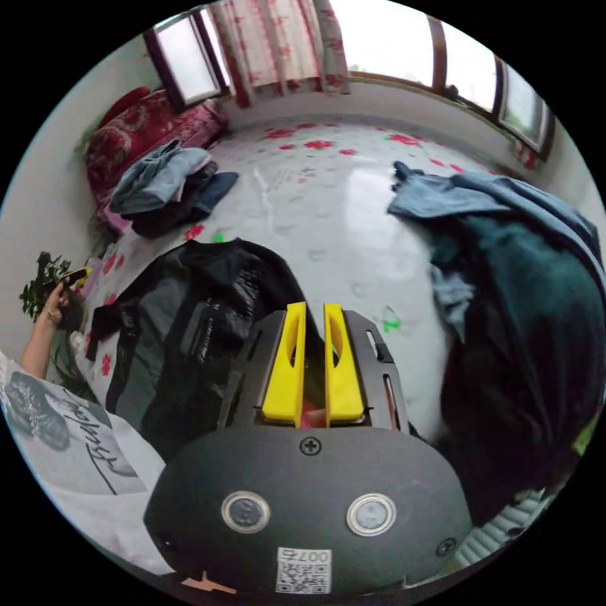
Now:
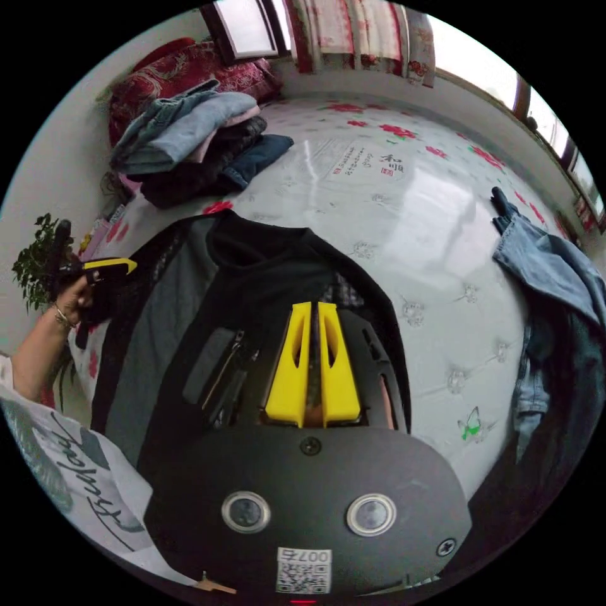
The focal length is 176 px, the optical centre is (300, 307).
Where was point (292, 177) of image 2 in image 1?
[243, 200]
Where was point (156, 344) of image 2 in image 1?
[163, 315]
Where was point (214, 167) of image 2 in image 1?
[188, 202]
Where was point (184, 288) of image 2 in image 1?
[179, 279]
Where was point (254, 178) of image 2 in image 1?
[215, 207]
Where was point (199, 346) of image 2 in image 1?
[193, 305]
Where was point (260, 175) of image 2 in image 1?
[219, 203]
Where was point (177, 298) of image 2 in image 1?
[176, 286]
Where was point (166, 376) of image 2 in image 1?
[171, 332]
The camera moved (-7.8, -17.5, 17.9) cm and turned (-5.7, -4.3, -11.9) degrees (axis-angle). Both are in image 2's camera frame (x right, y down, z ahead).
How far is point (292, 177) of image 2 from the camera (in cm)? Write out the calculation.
Match in image 1: (243, 200)
Lens distortion: too large to triangulate
Estimated depth ≈ 41.4 cm
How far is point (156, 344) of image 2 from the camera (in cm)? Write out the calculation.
Match in image 1: (163, 315)
Lens distortion: too large to triangulate
Estimated depth ≈ 28.1 cm
